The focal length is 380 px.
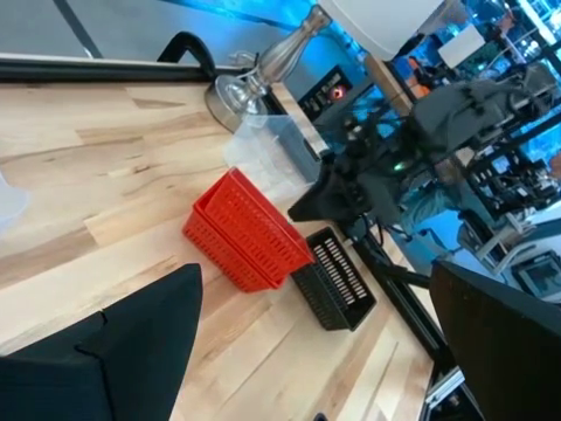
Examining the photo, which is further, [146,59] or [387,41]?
[146,59]

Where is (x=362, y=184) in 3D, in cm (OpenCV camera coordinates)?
(9.4, -3.0, 43.0)

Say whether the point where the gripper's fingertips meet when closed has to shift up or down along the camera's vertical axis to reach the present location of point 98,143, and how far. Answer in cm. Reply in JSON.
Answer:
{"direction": "up", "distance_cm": 10.6}

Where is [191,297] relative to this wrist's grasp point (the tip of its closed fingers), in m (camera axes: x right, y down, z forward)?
(-0.033, 0.002, -0.014)

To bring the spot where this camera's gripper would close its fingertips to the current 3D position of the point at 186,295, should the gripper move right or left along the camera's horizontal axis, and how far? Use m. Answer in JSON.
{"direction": "left", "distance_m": 0.033}

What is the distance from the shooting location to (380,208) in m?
0.430

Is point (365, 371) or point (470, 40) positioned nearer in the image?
point (365, 371)

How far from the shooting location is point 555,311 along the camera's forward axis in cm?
7.3

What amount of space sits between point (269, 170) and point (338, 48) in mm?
3135

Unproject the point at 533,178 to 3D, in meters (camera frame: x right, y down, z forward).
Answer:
(1.528, -0.194, 2.262)

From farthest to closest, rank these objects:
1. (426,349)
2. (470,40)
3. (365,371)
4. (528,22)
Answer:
(528,22) → (470,40) → (426,349) → (365,371)

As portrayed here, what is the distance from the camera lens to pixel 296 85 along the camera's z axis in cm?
309.6

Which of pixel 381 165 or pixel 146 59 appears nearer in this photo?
pixel 381 165

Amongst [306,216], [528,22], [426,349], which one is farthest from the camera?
[528,22]

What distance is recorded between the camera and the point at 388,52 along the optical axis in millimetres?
553

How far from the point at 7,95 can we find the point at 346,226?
0.598 meters

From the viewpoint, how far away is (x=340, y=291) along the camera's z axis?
0.661 meters

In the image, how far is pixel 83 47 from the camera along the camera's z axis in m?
1.870

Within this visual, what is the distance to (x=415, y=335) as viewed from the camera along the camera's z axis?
31.08 inches

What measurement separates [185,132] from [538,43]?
3649mm

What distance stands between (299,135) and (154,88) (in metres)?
0.316

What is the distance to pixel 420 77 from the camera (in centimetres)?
217.0

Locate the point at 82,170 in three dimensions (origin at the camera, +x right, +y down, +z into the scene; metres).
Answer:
(-0.235, -0.048, 0.448)

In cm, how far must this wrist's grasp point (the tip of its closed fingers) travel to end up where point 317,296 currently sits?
49.0

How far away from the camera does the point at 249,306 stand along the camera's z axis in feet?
1.701

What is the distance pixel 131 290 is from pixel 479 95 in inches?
16.53

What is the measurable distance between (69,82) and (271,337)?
437 millimetres
